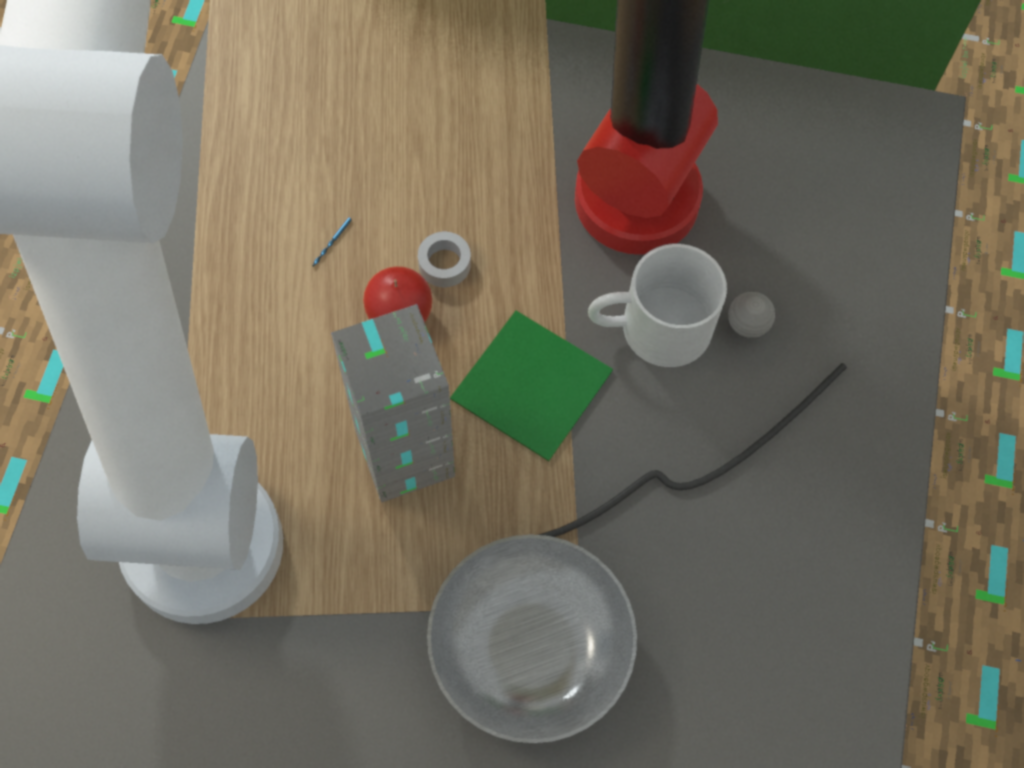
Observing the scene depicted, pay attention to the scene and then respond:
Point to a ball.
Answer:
[751,314]

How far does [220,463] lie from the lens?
3.282 ft

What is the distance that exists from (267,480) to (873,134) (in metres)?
0.69

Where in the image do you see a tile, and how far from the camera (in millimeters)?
(531, 385), 1224 millimeters

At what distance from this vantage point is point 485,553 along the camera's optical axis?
3.698ft

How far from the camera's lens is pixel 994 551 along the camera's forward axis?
206.6cm

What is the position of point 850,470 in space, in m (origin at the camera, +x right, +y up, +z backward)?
(0.305, -0.078, -1.202)

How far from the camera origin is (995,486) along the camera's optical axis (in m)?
2.11

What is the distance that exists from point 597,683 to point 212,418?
42.0cm

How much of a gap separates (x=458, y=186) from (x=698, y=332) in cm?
29.6

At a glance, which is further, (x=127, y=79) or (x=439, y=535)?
(x=439, y=535)

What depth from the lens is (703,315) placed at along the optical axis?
4.125ft

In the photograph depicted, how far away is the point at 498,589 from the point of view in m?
1.14

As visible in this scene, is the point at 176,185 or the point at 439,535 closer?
the point at 176,185

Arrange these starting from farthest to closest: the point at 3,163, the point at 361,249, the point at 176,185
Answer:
the point at 361,249 → the point at 176,185 → the point at 3,163

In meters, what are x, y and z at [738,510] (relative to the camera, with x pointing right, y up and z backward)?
(0.201, -0.113, -1.185)

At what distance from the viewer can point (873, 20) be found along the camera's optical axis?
1.50 m

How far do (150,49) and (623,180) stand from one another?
1.50m

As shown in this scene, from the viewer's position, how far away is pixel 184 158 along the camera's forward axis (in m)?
1.32
